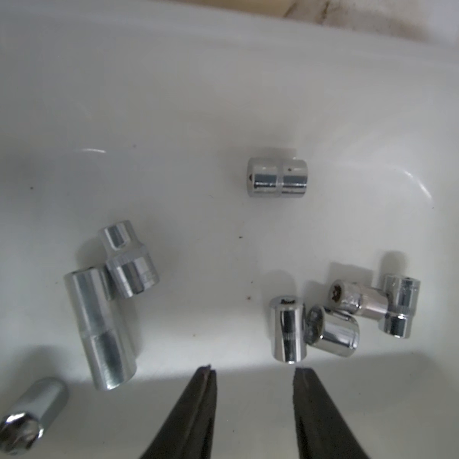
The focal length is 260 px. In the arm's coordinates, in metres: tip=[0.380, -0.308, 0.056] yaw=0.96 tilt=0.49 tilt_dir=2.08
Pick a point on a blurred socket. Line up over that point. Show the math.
Blurred socket: pixel (28, 417)
Going straight down, the gripper lands at: (237, 337)
Offset right in the picture ~ -0.086 m
Offset up in the picture ~ -0.017 m
Picture right, in the arm's axes = (cos(yaw), sin(yaw)) = (cos(0.96), sin(0.96)) = (0.574, 0.819)
Picture up, in the arm's axes = (-sin(yaw), cos(yaw)) = (-0.819, 0.574)
Move = offset right * picture right + offset up * picture up = -0.086 * (0.574, 0.819) + (-0.017) * (-0.819, 0.574) = (-0.035, -0.080) m
New position = tip + move = (0.380, -0.308) + (-0.035, -0.080) = (0.345, -0.388) m
Distance to move = sqrt((-0.035)**2 + (-0.080)**2) = 0.087 m
Lined up before the move (within 0.02 m)? 0.087 >= 0.02, so no
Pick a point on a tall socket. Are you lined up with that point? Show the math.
Tall socket: pixel (100, 330)
Going straight down, the gripper lands at: (237, 337)
Offset right in the picture ~ -0.060 m
Offset up in the picture ~ 0.013 m
Picture right, in the arm's axes = (cos(yaw), sin(yaw)) = (cos(0.96), sin(0.96)) = (0.574, 0.819)
Picture up, in the arm's axes = (-sin(yaw), cos(yaw)) = (-0.819, 0.574)
Move = offset right * picture right + offset up * picture up = -0.060 * (0.574, 0.819) + 0.013 * (-0.819, 0.574) = (-0.045, -0.042) m
New position = tip + move = (0.380, -0.308) + (-0.045, -0.042) = (0.335, -0.350) m
Distance to move = sqrt((-0.045)**2 + (-0.042)**2) = 0.062 m
Lined up (within 0.02 m)? 0.062 >= 0.02, so no
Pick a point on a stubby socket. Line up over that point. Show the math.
Stubby socket: pixel (129, 257)
Going straight down, the gripper lands at: (237, 337)
Offset right in the picture ~ -0.048 m
Offset up in the picture ~ 0.041 m
Picture right, in the arm's axes = (cos(yaw), sin(yaw)) = (cos(0.96), sin(0.96)) = (0.574, 0.819)
Picture up, in the arm's axes = (-sin(yaw), cos(yaw)) = (-0.819, 0.574)
Move = offset right * picture right + offset up * picture up = -0.048 * (0.574, 0.819) + 0.041 * (-0.819, 0.574) = (-0.061, -0.016) m
New position = tip + move = (0.380, -0.308) + (-0.061, -0.016) = (0.319, -0.324) m
Distance to move = sqrt((-0.061)**2 + (-0.016)**2) = 0.063 m
Lined up before the move (within 0.02 m)? 0.063 >= 0.02, so no
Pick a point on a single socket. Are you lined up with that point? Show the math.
Single socket: pixel (278, 176)
Going straight down, the gripper lands at: (237, 337)
Offset right in the picture ~ 0.017 m
Offset up in the picture ~ 0.074 m
Picture right, in the arm's axes = (cos(yaw), sin(yaw)) = (cos(0.96), sin(0.96)) = (0.574, 0.819)
Picture up, in the arm's axes = (-sin(yaw), cos(yaw)) = (-0.819, 0.574)
Move = offset right * picture right + offset up * picture up = 0.017 * (0.574, 0.819) + 0.074 * (-0.819, 0.574) = (-0.051, 0.056) m
New position = tip + move = (0.380, -0.308) + (-0.051, 0.056) = (0.329, -0.252) m
Distance to move = sqrt((-0.051)**2 + 0.056**2) = 0.076 m
Lined up (within 0.02 m)? 0.076 >= 0.02, so no
